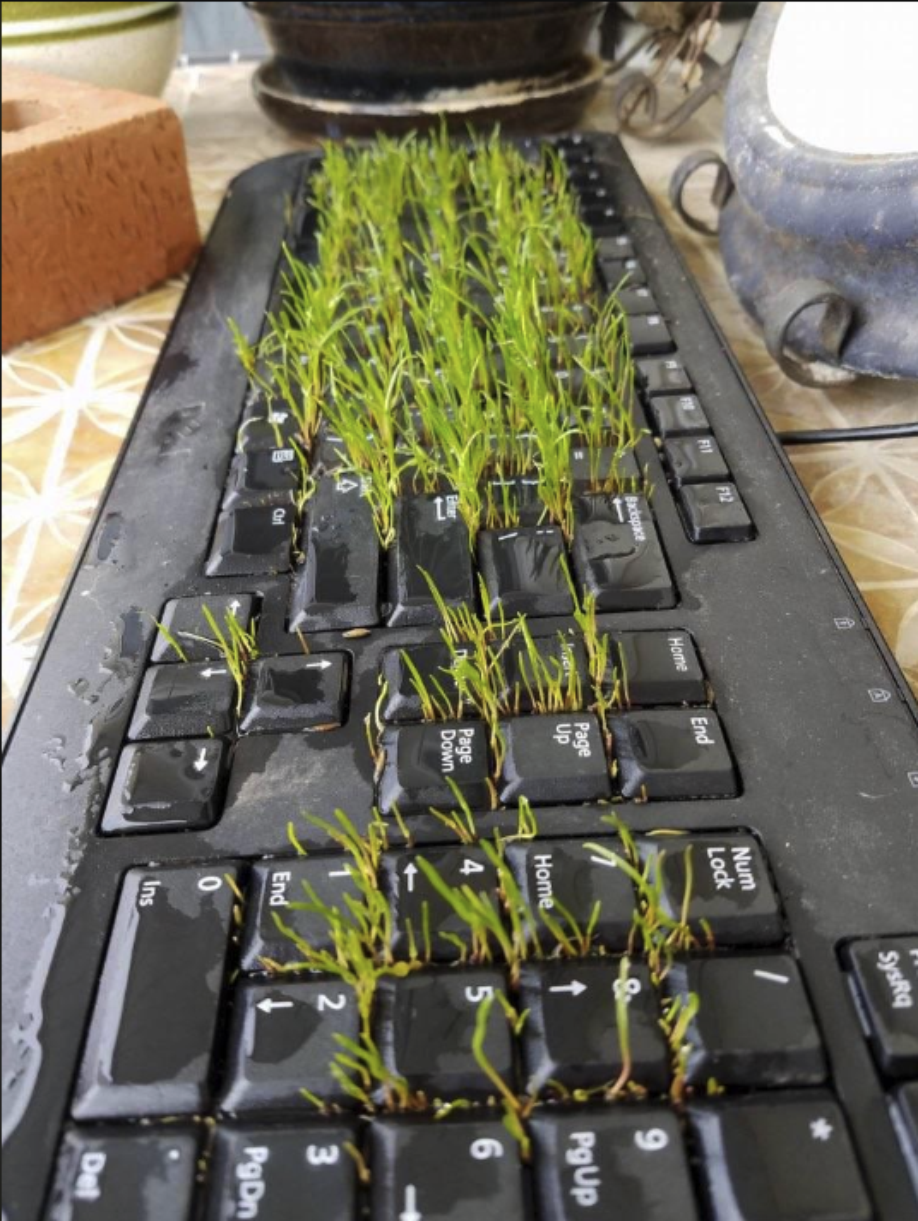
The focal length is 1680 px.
For the arrow key at 590,1024, the width is 1.8cm.
Going straight from the arrow key at 590,1024 to the computer keyboard key at 160,995 covers 5.1cm.
